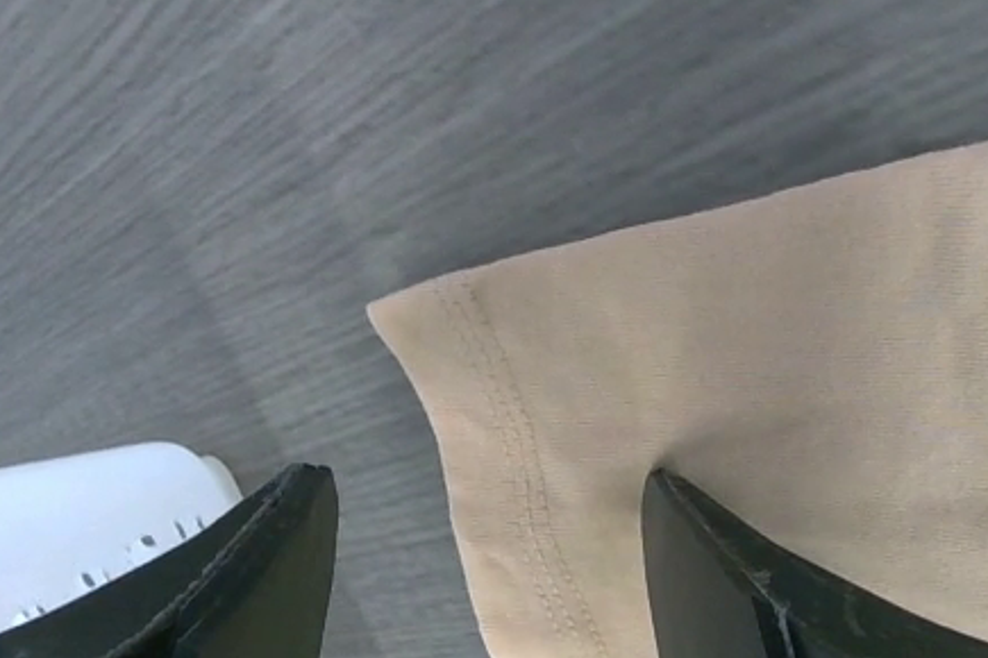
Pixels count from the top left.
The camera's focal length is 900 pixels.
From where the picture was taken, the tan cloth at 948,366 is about 11.9 cm away.
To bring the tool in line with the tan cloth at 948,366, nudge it right.
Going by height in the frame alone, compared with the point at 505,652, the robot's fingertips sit higher.
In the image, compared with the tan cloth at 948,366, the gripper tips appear lower.
